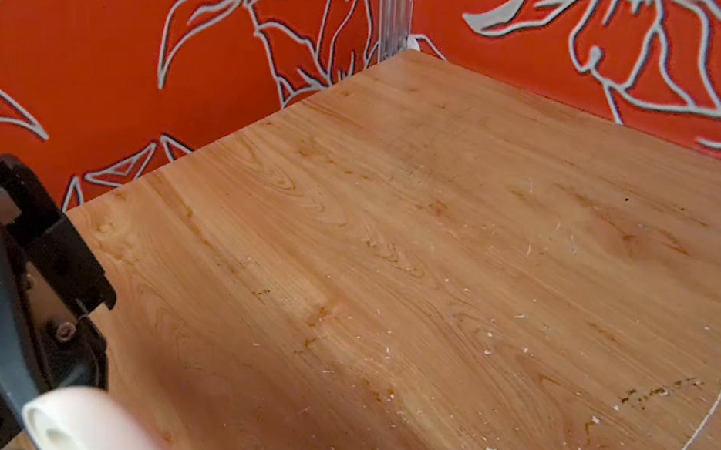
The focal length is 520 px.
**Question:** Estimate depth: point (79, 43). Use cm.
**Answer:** 56.8 centimetres.

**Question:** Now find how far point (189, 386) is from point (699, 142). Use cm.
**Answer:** 59.1 centimetres.

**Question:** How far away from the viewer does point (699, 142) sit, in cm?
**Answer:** 67.8 centimetres.

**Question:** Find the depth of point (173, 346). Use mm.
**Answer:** 432 millimetres.

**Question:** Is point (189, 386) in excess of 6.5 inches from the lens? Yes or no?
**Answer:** Yes.

